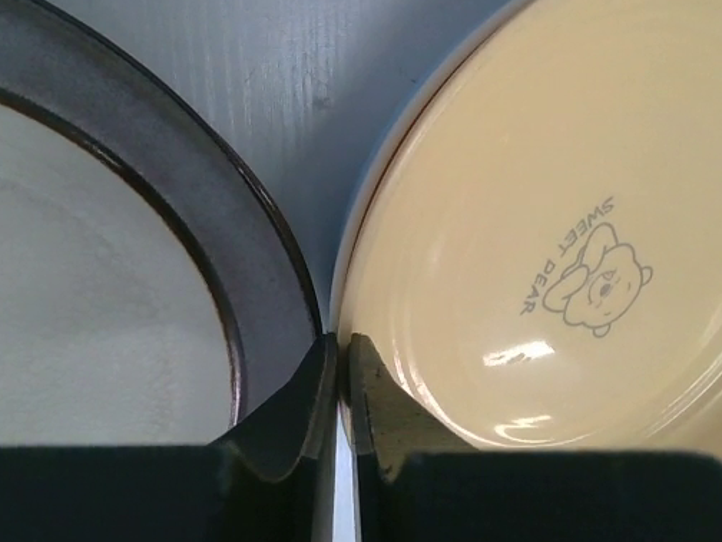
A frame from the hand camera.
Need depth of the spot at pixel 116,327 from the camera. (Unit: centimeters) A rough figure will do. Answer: 16 centimeters
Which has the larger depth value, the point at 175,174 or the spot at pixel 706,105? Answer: the spot at pixel 706,105
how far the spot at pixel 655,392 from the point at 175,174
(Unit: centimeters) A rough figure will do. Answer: 19 centimeters
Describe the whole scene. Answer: A dark gripper reaches in from the bottom edge, with its fingertips between two round dishes on a grey-blue surface. The dish on the left has a pale centre and a dark grey rim, while the one on the right is glossy pale yellow with a small cartoon bear printed on it.
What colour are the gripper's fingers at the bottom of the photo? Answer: The gripper's fingers are dark, close to black.
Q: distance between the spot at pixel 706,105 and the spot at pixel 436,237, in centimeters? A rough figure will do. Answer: 9 centimeters
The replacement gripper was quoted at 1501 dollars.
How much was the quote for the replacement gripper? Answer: 1501 dollars
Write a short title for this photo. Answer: Gripper Above the Dishes
